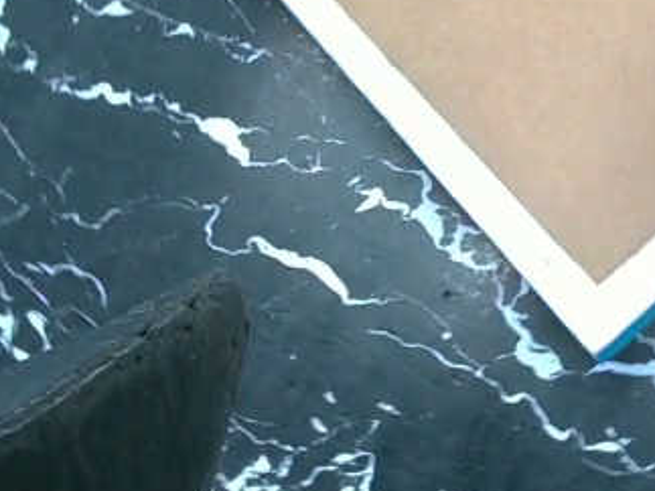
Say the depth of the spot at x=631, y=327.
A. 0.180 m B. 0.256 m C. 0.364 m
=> B
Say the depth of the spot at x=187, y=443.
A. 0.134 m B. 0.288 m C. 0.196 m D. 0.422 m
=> A
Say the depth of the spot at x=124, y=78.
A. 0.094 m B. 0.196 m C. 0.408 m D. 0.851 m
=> C
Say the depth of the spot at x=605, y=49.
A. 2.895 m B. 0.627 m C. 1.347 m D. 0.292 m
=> D
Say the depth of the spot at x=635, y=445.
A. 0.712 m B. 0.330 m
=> B
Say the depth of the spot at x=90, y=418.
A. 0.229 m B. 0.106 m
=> B
